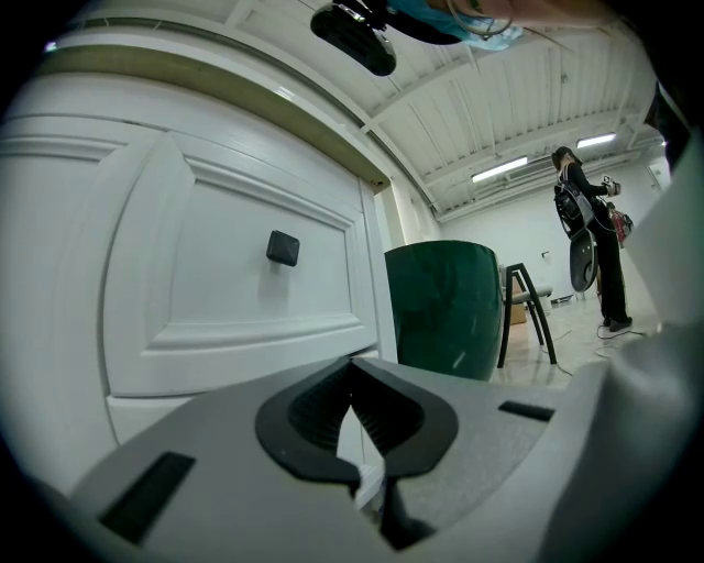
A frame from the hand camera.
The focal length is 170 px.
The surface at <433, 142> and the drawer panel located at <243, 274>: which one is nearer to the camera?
The drawer panel located at <243, 274>
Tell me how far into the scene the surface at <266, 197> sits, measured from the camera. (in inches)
6.1 inches
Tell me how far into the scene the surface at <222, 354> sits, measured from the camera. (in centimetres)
9.9 centimetres
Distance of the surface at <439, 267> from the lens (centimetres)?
51.4 centimetres
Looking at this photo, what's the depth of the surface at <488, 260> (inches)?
19.3 inches
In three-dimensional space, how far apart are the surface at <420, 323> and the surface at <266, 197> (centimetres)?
57.1 centimetres
